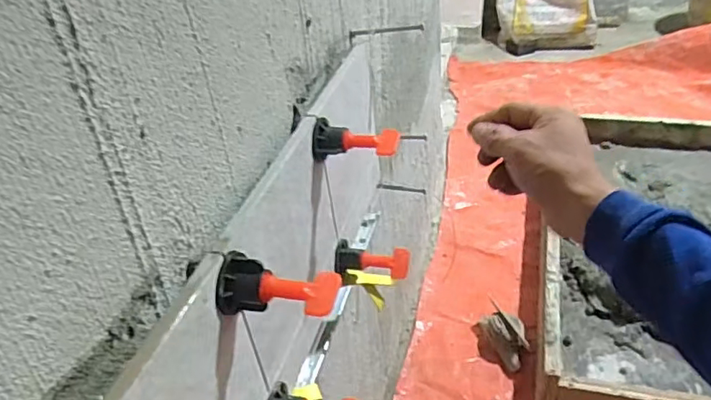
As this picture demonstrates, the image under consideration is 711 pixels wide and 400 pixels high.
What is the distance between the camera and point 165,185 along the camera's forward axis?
0.880 feet

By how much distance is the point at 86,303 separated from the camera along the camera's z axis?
0.22m

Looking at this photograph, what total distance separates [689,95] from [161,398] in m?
1.58

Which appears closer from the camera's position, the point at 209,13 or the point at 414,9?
the point at 209,13

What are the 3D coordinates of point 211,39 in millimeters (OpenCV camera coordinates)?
(-78, -86, 299)

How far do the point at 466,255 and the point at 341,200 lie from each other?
0.63m

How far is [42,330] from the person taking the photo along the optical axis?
8.00 inches

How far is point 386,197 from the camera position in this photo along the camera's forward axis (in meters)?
0.71

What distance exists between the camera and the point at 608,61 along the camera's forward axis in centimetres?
170.2

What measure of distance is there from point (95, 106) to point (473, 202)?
3.269 ft

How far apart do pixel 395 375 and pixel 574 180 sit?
1.749 ft

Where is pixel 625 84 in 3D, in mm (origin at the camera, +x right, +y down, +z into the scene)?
(739, -317, 1527)

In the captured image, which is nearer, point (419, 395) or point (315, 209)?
point (315, 209)

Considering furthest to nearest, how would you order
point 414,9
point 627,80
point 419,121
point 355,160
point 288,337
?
point 627,80 → point 419,121 → point 414,9 → point 355,160 → point 288,337

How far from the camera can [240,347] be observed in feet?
1.00

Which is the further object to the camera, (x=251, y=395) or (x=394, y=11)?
(x=394, y=11)

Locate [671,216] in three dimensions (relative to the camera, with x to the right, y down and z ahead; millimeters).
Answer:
(193, 10, 341)

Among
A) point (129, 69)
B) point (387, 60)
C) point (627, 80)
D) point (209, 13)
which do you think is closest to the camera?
point (129, 69)

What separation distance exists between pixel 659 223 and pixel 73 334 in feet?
1.06

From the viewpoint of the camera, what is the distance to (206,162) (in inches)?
11.96

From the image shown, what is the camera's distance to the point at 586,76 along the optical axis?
64.32 inches

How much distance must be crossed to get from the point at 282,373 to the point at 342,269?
0.389 ft

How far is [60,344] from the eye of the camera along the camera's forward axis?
0.697 ft
